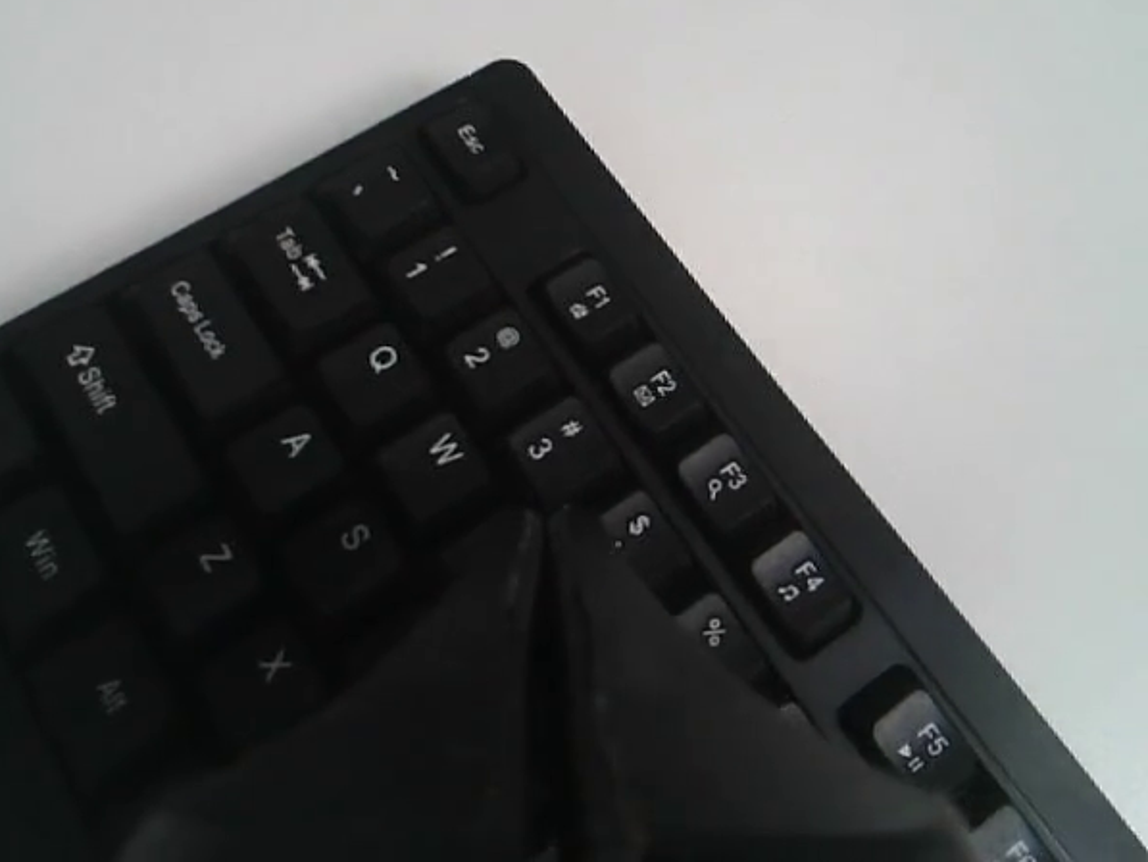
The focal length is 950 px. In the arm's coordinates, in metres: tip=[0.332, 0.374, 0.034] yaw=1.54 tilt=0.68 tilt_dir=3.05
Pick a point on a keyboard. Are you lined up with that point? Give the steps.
Keyboard: pixel (206, 422)
Spot straight below the gripper: (521, 640)
Error right in the picture: about -0.052 m
Error up in the picture: about 0.032 m
Picture right, in the arm's axes = (cos(yaw), sin(yaw)) = (cos(1.54), sin(1.54)) = (0.031, 1.000)
Picture up, in the arm's axes = (-sin(yaw), cos(yaw)) = (-1.000, 0.031)
Move = error right * picture right + error up * picture up = -0.052 * (0.031, 1.000) + 0.032 * (-1.000, 0.031) = (-0.034, -0.051) m
Target = tip + move = (0.332, 0.374) + (-0.034, -0.051) = (0.298, 0.323) m
Distance to move = sqrt((-0.034)^2 + (-0.051)^2) = 0.061 m
Lined up (within 0.02 m)? 0.061 >= 0.02, so no
